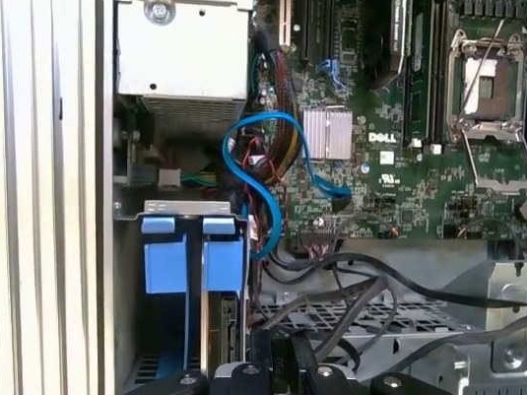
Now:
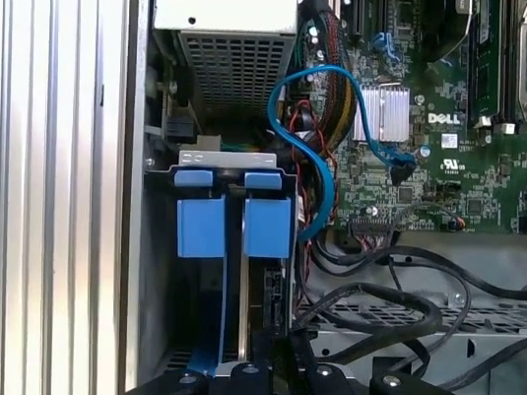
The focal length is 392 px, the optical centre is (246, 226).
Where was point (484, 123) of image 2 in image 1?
[415, 145]
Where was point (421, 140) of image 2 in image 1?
[362, 157]
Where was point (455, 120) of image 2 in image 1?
[392, 139]
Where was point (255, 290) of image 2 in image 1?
[214, 317]
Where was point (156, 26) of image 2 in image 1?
[119, 91]
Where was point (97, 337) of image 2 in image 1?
[66, 342]
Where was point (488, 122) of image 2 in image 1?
[418, 144]
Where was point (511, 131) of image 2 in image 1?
[438, 151]
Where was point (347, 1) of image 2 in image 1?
[296, 28]
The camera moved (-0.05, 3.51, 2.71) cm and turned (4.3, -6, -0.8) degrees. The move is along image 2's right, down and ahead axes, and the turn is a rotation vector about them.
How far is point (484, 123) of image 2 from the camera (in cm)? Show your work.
Match in image 1: (415, 145)
Lens distortion: small
With the camera's turn undone = (415, 145) rotated by (-4.3, 6, 0.8) degrees = (465, 175)
Shift in y = 175 − 123 = 52 px
Pixels from centre = 175 − 226 = -51 px
Depth = (focal length × move down − pixels from centre × move ahead) ÷ shift = (392 × 3.51 − (-51) × 2.71) ÷ 52 = (1375.92 − (-138.21)) ÷ 52 = 1514.13 ÷ 52 = 29.1 cm
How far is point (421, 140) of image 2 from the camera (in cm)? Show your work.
Match in image 1: (362, 157)
Lens distortion: small
With the camera's turn undone = (362, 157) rotated by (-4.3, 6, 0.8) degrees = (408, 187)
Shift in y = 187 − 140 = 47 px
Pixels from centre = 187 − 226 = -39 px
Depth = (focal length × move down − pixels from centre × move ahead) ÷ shift = (392 × 3.51 − (-39) × 2.71) ÷ 47 = (1375.92 − (-105.69)) ÷ 47 = 1481.61 ÷ 47 = 31.5 cm
